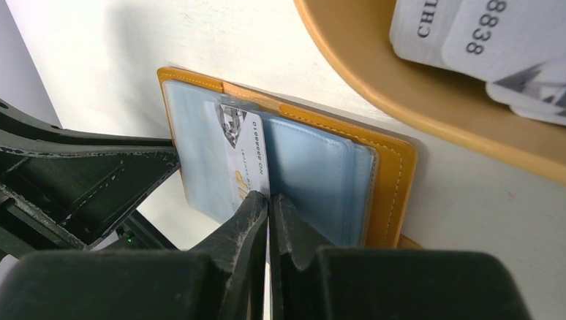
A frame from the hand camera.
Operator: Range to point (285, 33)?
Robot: Close to 12.0 cm.
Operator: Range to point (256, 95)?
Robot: Close to 14.4 cm.
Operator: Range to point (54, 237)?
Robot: Close to 17.7 cm.
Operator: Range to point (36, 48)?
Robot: Close to 41.4 cm.
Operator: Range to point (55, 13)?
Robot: Close to 30.1 cm.
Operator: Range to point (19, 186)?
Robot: Close to 16.7 cm.
